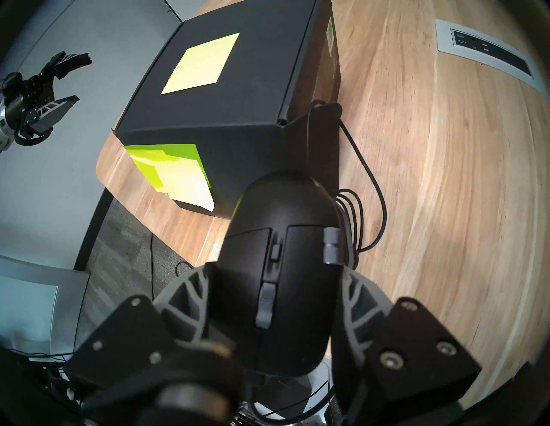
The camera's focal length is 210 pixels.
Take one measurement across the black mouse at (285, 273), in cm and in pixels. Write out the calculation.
Actual size ≈ 6.1 cm
Edge pixels: (217, 261), (338, 283)
Size in pixels = √((338 − 217)² + (283 − 261)²) = 123 px
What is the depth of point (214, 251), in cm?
30.7
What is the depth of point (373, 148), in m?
0.27
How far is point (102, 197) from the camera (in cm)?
164.1
